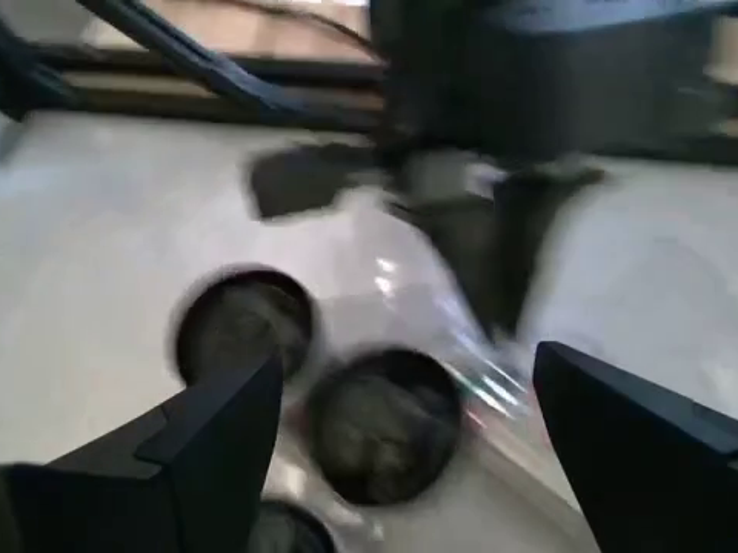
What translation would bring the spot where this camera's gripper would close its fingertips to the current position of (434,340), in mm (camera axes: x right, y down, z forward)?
(35, 25, 236)

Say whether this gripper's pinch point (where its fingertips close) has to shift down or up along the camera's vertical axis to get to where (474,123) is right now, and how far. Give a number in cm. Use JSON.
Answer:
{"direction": "up", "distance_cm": 6.8}

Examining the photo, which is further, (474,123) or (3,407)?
(3,407)

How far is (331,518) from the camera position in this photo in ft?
0.971

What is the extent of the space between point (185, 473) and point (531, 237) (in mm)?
162

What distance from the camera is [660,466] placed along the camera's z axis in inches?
2.67

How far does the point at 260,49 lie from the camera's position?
0.491m

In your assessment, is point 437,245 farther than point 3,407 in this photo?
No

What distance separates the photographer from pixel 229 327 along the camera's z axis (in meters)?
0.183

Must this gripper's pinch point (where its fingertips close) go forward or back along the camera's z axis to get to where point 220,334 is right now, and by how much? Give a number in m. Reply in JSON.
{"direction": "forward", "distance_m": 0.073}

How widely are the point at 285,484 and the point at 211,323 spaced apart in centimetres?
16.5

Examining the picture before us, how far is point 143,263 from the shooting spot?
0.387 m

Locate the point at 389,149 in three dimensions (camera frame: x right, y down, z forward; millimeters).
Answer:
(8, -47, 184)

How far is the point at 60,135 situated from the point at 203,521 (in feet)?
1.631

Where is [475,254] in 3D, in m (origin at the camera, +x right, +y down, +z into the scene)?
(0.041, -0.009, 0.193)

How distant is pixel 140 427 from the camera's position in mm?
67

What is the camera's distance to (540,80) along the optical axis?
0.397ft

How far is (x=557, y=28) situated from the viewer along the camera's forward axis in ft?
0.376

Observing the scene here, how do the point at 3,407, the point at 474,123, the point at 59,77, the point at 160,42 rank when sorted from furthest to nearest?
the point at 59,77 → the point at 160,42 → the point at 3,407 → the point at 474,123

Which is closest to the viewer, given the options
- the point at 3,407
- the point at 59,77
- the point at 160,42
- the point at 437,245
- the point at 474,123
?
the point at 474,123

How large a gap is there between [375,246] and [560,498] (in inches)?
8.22

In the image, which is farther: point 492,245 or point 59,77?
point 59,77

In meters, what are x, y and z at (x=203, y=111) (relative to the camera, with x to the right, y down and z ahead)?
(-0.149, -0.148, 0.443)

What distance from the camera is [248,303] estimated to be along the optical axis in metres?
0.189

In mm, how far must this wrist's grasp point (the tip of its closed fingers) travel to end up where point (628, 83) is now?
87

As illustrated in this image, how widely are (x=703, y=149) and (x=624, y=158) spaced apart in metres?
0.056

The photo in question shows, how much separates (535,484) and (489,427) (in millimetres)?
42
